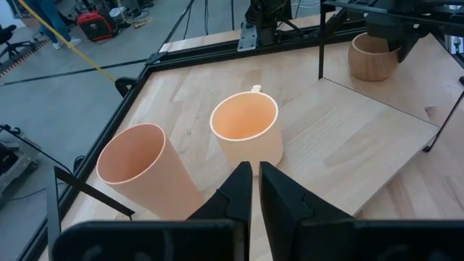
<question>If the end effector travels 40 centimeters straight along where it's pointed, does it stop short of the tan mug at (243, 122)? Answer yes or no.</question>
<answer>no</answer>
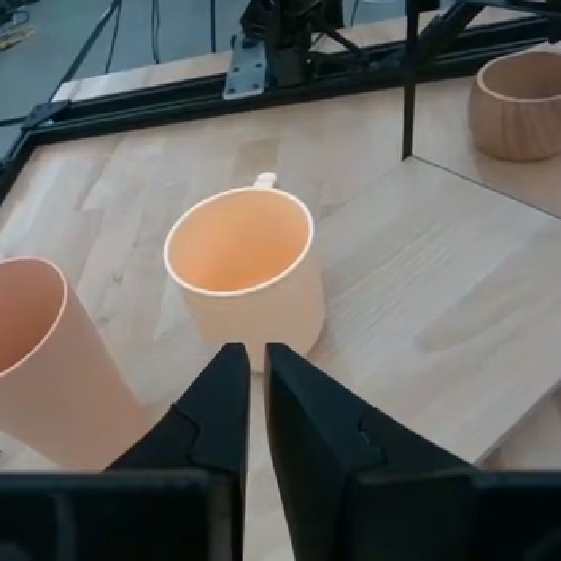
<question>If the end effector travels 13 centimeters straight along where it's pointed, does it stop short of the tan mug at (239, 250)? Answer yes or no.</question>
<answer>yes</answer>
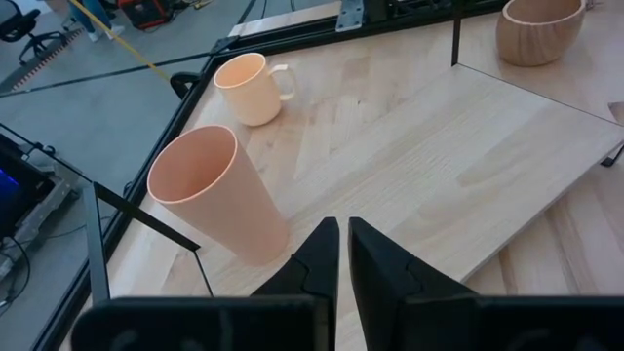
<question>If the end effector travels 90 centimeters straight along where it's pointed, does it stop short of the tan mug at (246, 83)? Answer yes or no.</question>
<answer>no</answer>
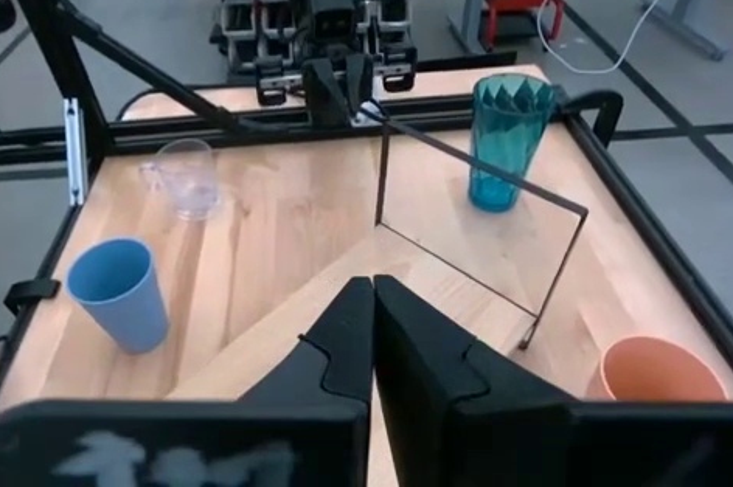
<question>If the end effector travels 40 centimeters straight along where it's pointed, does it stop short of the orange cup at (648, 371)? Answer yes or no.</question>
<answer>no</answer>
